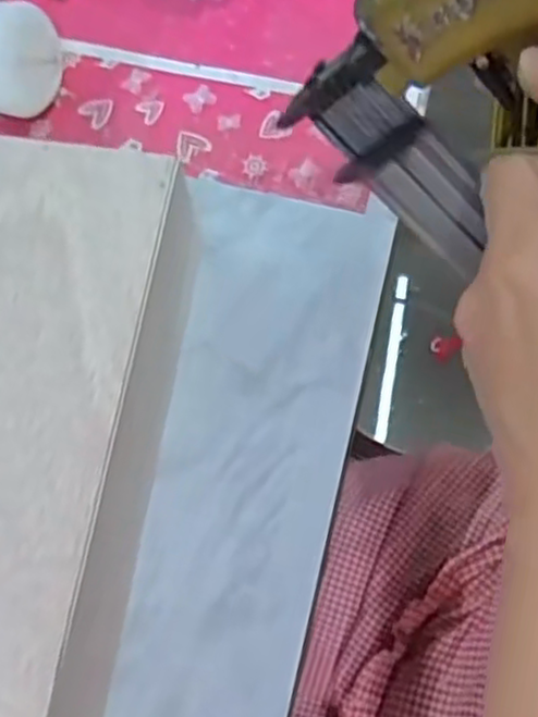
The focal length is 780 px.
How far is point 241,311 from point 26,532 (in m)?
0.168

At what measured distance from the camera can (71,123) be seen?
1.617 feet

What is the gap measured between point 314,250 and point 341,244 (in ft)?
0.052

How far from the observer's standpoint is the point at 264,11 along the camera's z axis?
1.669 feet

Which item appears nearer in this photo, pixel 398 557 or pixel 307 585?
pixel 307 585

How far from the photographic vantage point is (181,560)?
39.0 centimetres

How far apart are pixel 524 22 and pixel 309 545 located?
0.263m

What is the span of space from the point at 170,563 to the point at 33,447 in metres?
0.103

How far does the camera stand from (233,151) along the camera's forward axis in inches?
18.73

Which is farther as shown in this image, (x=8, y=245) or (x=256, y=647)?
(x=256, y=647)

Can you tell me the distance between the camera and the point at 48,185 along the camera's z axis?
359 millimetres

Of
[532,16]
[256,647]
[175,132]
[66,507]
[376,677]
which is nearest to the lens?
[532,16]

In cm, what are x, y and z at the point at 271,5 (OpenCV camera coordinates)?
(0.2, -23.9, 51.1)

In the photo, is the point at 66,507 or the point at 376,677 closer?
the point at 66,507

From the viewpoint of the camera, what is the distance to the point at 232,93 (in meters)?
0.489

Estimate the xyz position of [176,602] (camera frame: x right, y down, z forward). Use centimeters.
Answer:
(-4.3, 11.5, 38.6)

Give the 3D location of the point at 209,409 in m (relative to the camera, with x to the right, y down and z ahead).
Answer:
(-0.031, 0.026, 0.415)

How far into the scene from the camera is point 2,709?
293 millimetres

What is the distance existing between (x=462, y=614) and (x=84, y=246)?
0.285m

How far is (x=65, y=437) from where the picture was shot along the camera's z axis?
0.322 meters

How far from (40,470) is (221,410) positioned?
0.384 feet

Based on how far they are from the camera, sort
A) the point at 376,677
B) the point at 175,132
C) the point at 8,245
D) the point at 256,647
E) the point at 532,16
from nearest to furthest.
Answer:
the point at 532,16
the point at 8,245
the point at 256,647
the point at 376,677
the point at 175,132

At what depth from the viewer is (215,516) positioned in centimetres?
39.7
